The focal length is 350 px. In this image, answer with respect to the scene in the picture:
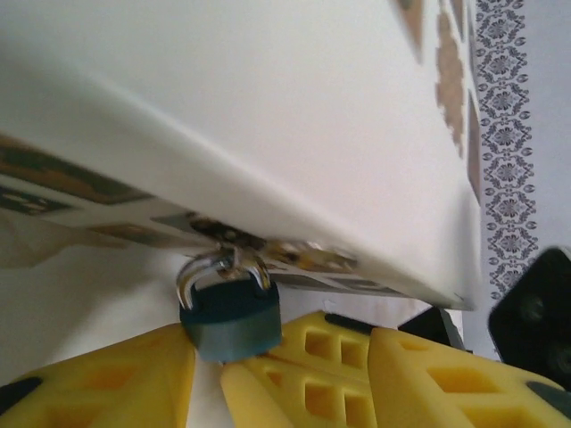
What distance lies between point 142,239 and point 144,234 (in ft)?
0.037

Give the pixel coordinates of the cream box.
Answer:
[268,134]

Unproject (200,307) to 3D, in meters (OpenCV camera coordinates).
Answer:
(-0.019, 0.022, 0.085)

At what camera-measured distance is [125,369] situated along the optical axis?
7.2 centimetres

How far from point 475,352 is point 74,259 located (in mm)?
698

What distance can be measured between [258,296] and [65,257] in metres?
0.056

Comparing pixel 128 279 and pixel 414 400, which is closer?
pixel 414 400

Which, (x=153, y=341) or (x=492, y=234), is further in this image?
(x=492, y=234)

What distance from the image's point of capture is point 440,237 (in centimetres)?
9.5

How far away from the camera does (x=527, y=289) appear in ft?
0.373

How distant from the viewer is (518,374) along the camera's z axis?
0.219ft

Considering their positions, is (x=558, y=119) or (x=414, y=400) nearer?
(x=414, y=400)

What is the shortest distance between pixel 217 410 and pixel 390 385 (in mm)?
88

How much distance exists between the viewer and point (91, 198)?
0.063 meters

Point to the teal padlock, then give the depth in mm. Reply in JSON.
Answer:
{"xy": [230, 316], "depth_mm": 83}

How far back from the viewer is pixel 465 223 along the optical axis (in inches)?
4.74

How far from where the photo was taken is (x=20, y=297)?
88 millimetres

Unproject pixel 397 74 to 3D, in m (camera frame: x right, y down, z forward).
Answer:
(0.024, -0.029, 0.071)

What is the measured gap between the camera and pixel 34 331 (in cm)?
9.0
